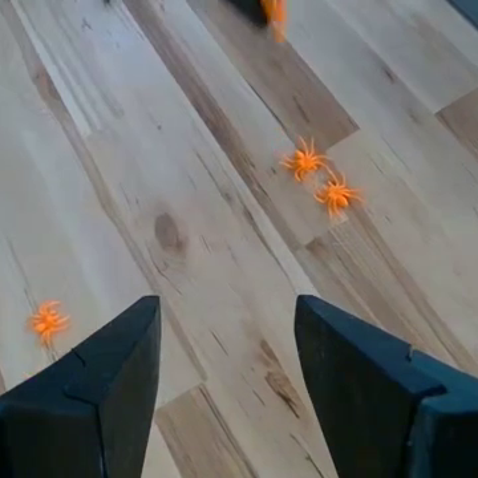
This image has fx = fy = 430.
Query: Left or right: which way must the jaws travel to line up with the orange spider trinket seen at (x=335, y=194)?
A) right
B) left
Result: A
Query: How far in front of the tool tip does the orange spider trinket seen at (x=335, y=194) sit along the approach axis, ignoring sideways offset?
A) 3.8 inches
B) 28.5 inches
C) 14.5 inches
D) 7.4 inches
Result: D
